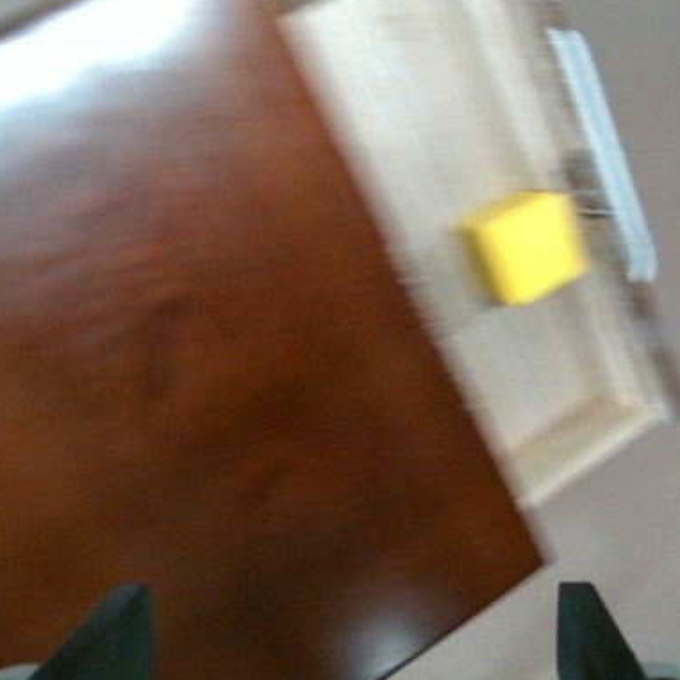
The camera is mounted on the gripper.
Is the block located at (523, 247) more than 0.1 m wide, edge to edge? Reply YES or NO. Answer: NO.
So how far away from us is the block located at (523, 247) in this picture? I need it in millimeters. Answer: 408 mm.
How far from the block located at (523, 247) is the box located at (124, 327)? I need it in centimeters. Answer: 23 cm.
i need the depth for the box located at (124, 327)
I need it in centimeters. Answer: 29 cm.
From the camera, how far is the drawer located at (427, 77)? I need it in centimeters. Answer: 40 cm.
